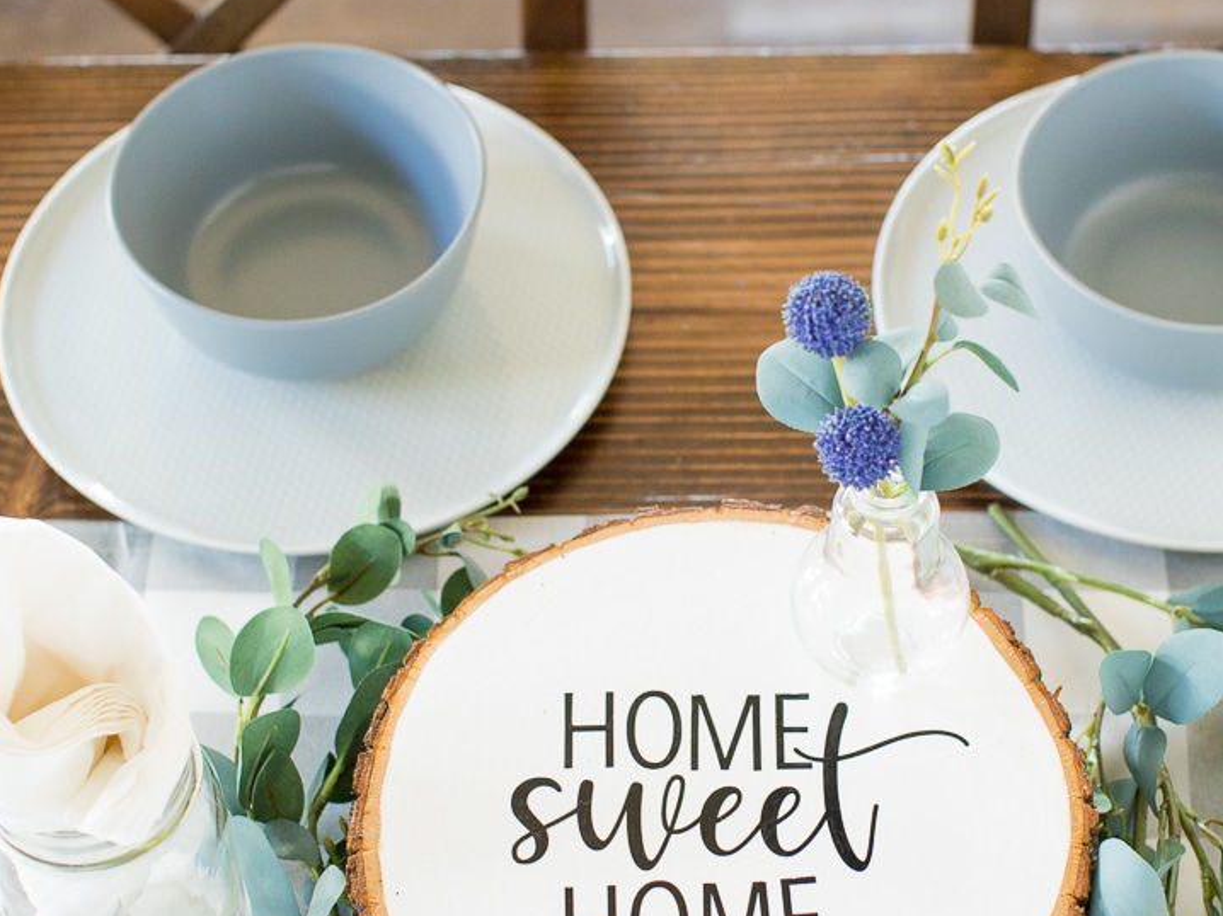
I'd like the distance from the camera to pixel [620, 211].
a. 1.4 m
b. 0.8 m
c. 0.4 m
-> a
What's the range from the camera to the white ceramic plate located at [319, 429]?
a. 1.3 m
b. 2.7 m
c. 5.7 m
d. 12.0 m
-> a
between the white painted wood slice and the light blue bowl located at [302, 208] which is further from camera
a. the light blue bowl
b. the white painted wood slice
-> a
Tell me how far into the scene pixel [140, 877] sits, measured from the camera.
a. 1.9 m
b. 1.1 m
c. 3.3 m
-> b
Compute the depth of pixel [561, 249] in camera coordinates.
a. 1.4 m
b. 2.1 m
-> a
